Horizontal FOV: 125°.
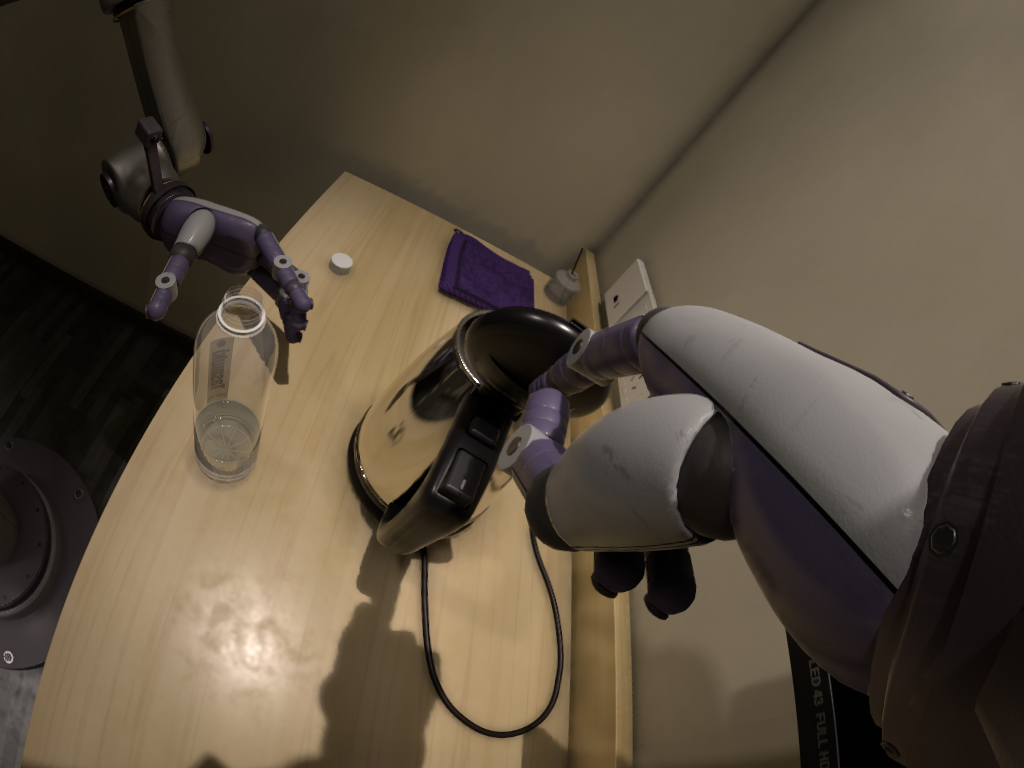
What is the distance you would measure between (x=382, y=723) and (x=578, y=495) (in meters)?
0.342

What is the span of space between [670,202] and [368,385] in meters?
0.533

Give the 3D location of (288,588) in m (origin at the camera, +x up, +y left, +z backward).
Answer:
(-0.168, 0.183, -0.330)

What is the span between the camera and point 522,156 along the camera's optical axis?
2.438ft

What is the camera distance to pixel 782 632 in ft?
0.877

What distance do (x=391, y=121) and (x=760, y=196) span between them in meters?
0.597

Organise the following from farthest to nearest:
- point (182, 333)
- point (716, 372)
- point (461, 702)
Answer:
1. point (182, 333)
2. point (461, 702)
3. point (716, 372)

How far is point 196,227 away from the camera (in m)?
0.329

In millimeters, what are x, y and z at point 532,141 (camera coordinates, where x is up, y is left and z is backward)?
(410, -35, -722)

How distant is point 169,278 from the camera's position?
0.993 ft

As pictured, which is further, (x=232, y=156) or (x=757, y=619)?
(x=232, y=156)

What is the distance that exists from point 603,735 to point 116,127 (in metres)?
1.322

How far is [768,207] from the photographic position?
46.3cm

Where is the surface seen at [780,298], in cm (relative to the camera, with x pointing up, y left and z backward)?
(8.4, -26.5, -40.6)

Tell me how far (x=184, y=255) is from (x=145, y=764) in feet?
1.325

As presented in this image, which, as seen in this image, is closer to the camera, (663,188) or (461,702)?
(461,702)

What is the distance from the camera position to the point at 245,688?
261 mm

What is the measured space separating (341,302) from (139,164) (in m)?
0.298

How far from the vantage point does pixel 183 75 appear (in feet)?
1.120

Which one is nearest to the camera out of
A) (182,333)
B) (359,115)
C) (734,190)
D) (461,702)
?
(461,702)

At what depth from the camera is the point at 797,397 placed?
0.064 metres

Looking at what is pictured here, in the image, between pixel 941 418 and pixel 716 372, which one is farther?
pixel 941 418

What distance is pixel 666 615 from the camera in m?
0.121
